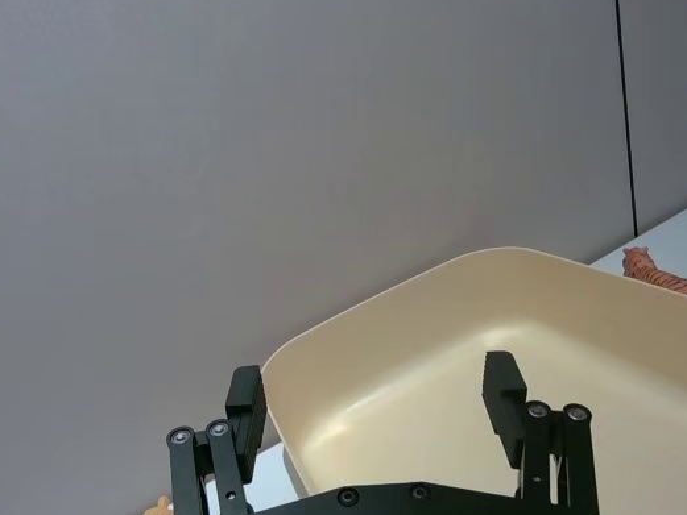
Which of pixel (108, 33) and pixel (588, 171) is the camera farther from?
pixel (588, 171)
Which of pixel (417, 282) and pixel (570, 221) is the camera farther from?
pixel (570, 221)
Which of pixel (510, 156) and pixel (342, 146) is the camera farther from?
pixel (510, 156)
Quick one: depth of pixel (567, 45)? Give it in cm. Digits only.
46.7
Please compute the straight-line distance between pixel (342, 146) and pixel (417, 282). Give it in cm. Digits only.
12.6
